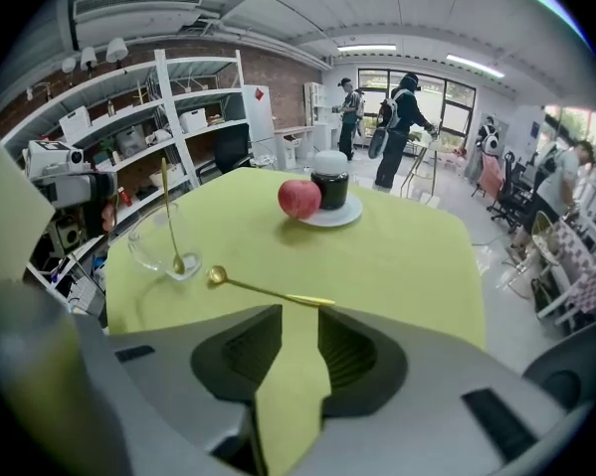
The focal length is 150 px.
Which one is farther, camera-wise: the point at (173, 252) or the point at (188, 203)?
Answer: point at (188, 203)
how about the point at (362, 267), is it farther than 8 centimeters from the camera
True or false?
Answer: True
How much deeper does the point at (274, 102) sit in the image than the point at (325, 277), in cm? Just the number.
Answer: 210.7
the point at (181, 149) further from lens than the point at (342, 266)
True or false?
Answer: True
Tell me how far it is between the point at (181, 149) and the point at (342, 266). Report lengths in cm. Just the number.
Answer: 171.5
